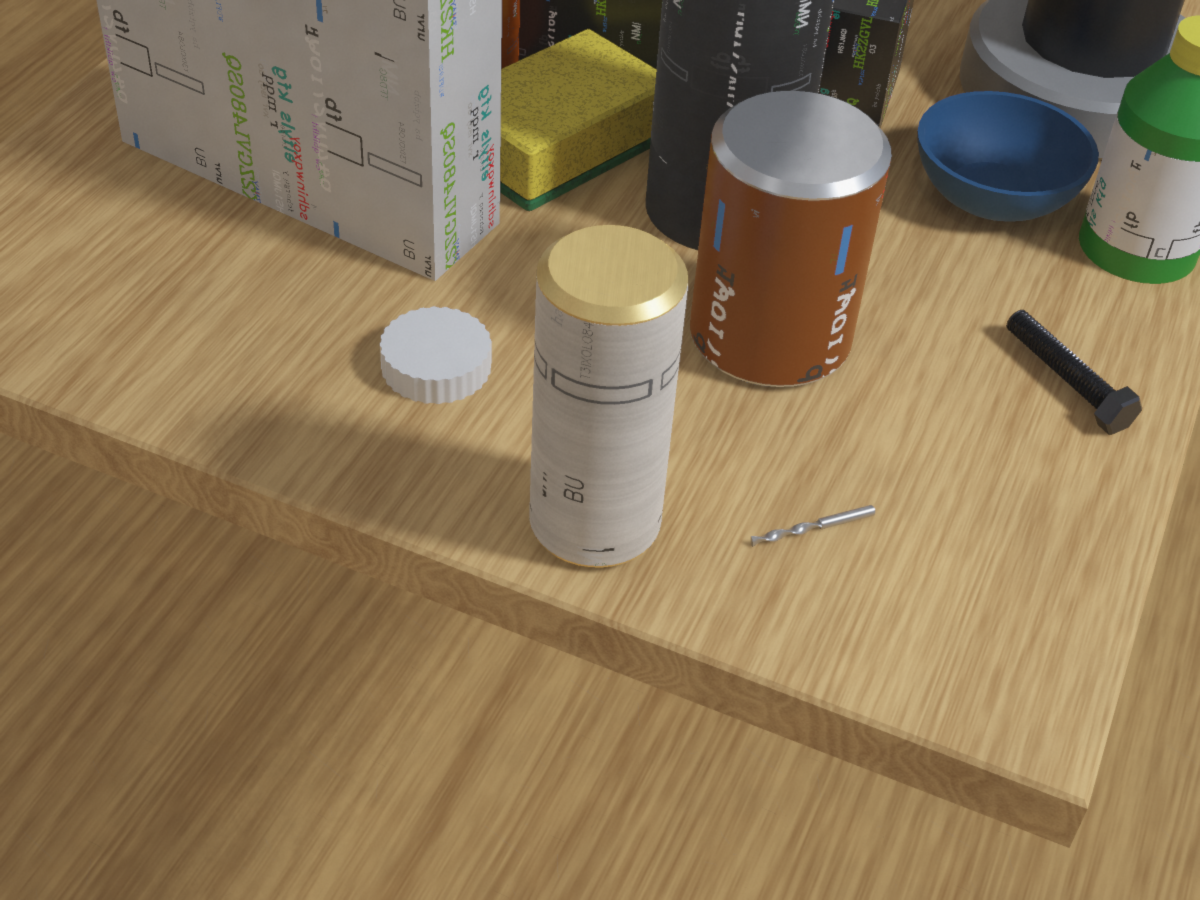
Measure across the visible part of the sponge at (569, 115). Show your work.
Real size: about 7.2 cm
Edge pixels: (536, 53), (600, 174)
Size in the image = sqrt((600 - 536)^2 + (174 - 53)^2) = 137 px
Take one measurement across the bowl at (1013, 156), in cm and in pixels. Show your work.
Real size: about 9.0 cm
Edge pixels: (920, 156), (1098, 156)
Size in the image = 1098 - 920 = 178 px
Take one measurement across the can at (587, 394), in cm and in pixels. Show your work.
Real size: about 5.1 cm
Edge pixels: (533, 393), (674, 398)
Size in the image = sqrt((674 - 533)^2 + (398 - 393)^2) = 141 px
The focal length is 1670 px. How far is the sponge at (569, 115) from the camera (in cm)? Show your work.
Distance = focal length * real size / size in the image = 1670 * 7.2 / 137 = 87.8 cm
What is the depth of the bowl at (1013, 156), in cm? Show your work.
Distance = focal length * real size / size in the image = 1670 * 9.0 / 178 = 84.4 cm
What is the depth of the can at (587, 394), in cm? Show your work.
Distance = focal length * real size / size in the image = 1670 * 5.1 / 141 = 60.4 cm
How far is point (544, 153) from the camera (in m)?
0.800
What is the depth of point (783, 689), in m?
0.623
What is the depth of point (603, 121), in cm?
81.9
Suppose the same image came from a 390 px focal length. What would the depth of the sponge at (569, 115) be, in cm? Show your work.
Distance = focal length * real size / size in the image = 390 * 7.2 / 137 = 20.5 cm
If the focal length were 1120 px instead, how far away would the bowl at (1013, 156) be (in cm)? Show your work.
Distance = focal length * real size / size in the image = 1120 * 9.0 / 178 = 56.6 cm
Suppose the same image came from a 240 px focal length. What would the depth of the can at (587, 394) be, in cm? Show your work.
Distance = focal length * real size / size in the image = 240 * 5.1 / 141 = 8.7 cm
